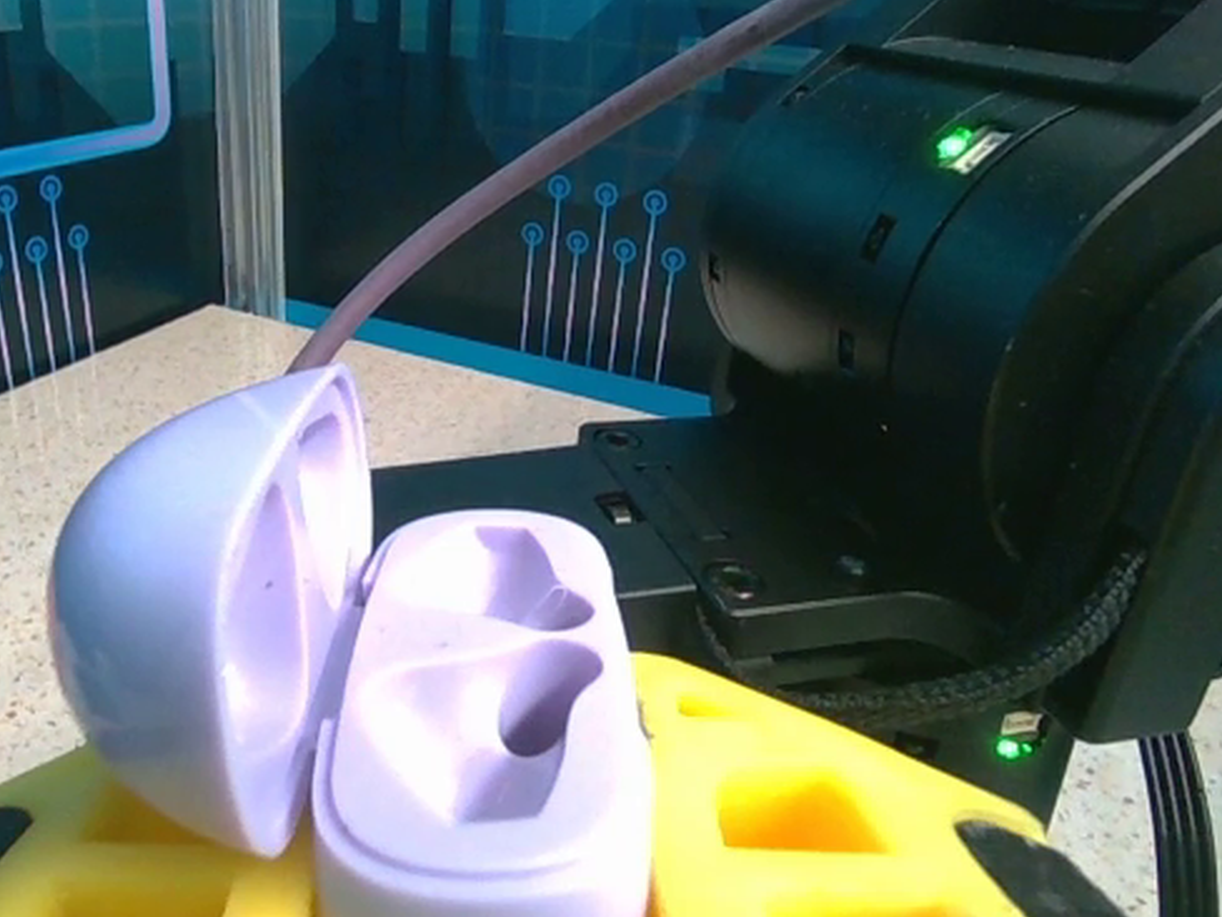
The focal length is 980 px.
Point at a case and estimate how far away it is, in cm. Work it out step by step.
Pixel: (477, 760)
Edge pixels: (116, 461), (647, 900)
Size in the image = √((647 - 116)² + (900 - 461)²) = 689 px
True size ≈ 4.2 cm
Distance from the camera = focal length × true size / size in the image = 980 × 4.2 / 689 = 6.0 cm
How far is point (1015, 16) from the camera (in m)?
0.134
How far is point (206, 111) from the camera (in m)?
0.783
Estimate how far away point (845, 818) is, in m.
0.065
